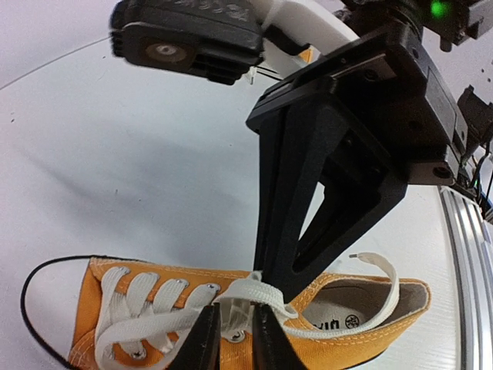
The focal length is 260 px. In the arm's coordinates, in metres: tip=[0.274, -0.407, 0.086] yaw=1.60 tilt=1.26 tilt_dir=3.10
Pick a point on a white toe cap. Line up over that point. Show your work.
White toe cap: at (54, 289)
Where the gripper would land: (240, 313)
Gap right in the image ~ -0.096 m
Gap up in the image ~ 0.006 m
Image right, in the arm's axes = (cos(yaw), sin(yaw)) = (cos(1.60), sin(1.60)) = (-0.029, 1.000)
Image up, in the arm's axes = (-sin(yaw), cos(yaw)) = (-1.000, -0.029)
Move = gap right * image right + gap up * image up = -0.096 * (-0.029, 1.000) + 0.006 * (-1.000, -0.029) = (-0.003, -0.096) m
Goal = tip + move = (0.274, -0.407) + (-0.003, -0.096) = (0.271, -0.503) m
Distance to move = sqrt((-0.003)**2 + (-0.096)**2) = 0.096 m
Lined up before the move (within 0.02 m)? 0.096 >= 0.02, so no
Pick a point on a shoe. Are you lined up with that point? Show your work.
Shoe: at (131, 316)
Where the gripper would land: (240, 313)
Gap right in the image ~ -0.048 m
Gap up in the image ~ 0.001 m
Image right, in the arm's axes = (cos(yaw), sin(yaw)) = (cos(1.60), sin(1.60)) = (-0.029, 1.000)
Image up, in the arm's axes = (-sin(yaw), cos(yaw)) = (-1.000, -0.029)
Move = gap right * image right + gap up * image up = -0.048 * (-0.029, 1.000) + 0.001 * (-1.000, -0.029) = (0.000, -0.048) m
Goal = tip + move = (0.274, -0.407) + (0.000, -0.048) = (0.274, -0.455) m
Distance to move = sqrt(0.000**2 + (-0.048)**2) = 0.048 m
Lined up (within 0.02 m)? 0.048 >= 0.02, so no
